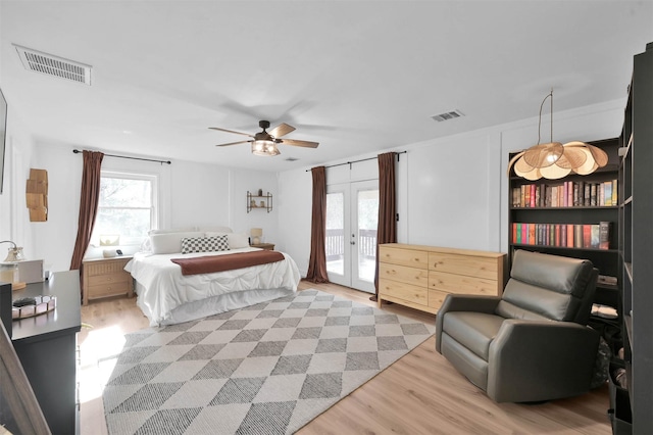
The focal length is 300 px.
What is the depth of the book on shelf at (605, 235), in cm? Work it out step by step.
Edge pixels: (605, 221), (605, 249)
Real span ≈ 26.1 cm
Span in the image = 249 − 221 = 28 px
Distance = focal length × real span ÷ span in the image = 300 × 26.1 ÷ 28 = 279.6 cm
